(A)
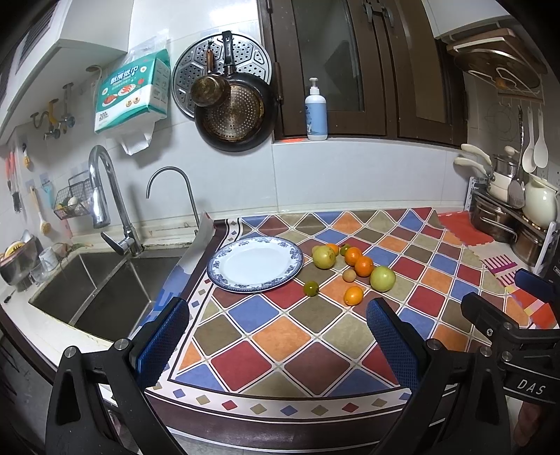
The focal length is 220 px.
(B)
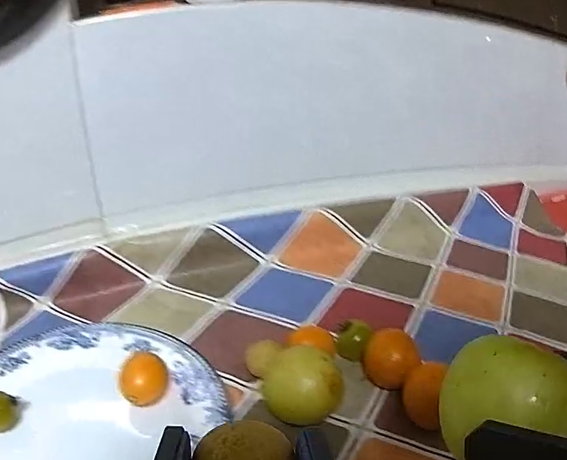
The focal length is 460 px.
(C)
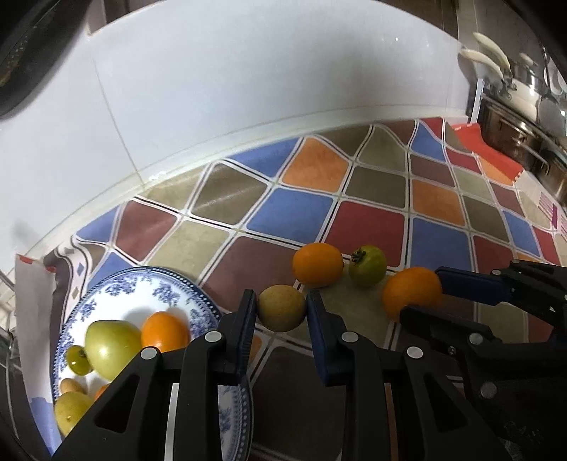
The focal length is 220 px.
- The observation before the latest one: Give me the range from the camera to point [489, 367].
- 13.3 centimetres, roughly.
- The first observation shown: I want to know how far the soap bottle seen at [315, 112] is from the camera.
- It's 51.4 centimetres away.
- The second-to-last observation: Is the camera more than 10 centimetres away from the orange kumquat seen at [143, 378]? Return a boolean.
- True
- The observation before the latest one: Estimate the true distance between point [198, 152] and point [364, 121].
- I'd say 17.9 centimetres.
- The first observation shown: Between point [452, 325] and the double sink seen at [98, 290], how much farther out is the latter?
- 20.2 centimetres behind.
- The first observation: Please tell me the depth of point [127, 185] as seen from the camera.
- About 61.9 centimetres from the camera.
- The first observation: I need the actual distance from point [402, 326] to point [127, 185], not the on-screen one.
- It comes to 83.6 centimetres.
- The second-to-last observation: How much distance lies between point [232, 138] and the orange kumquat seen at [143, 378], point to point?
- It comes to 24.8 centimetres.
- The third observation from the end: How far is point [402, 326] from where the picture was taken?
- About 7.7 centimetres from the camera.
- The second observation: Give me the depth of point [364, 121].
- Estimated at 48.1 centimetres.
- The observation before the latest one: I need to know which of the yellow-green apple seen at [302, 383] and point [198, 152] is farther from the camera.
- Point [198, 152].
